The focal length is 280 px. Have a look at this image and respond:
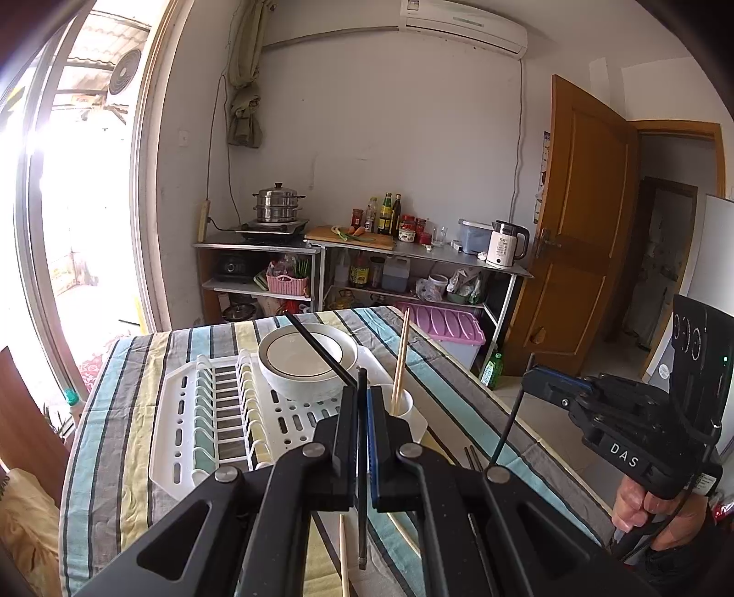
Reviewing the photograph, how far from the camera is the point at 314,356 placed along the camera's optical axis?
17.75 inches

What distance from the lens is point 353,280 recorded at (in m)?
1.716

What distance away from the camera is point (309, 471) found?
0.070 metres

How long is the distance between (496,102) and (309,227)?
1.501 m

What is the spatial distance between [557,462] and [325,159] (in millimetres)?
1812

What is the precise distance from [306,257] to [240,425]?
1.180 m

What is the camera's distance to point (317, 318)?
67.3 centimetres

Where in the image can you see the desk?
(119, 413)

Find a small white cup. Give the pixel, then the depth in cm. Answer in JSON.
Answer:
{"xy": [404, 404], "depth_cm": 37.3}

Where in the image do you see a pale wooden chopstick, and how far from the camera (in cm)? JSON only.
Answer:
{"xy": [400, 362], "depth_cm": 38.8}

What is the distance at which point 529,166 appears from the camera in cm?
141.3

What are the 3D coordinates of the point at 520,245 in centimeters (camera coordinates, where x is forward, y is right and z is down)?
(127.1, 81.9, -39.3)

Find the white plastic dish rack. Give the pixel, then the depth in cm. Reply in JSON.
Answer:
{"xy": [183, 413], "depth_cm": 35.1}

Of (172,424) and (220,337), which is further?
(220,337)

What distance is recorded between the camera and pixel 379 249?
131.0cm

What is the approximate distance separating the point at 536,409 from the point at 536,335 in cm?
46.9

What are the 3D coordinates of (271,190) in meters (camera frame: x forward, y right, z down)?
(1.339, -0.492, -0.698)

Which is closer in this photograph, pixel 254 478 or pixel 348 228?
pixel 254 478

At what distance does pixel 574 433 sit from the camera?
49.34 inches

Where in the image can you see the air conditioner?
(464, 20)

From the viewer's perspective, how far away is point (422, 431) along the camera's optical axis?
374 mm
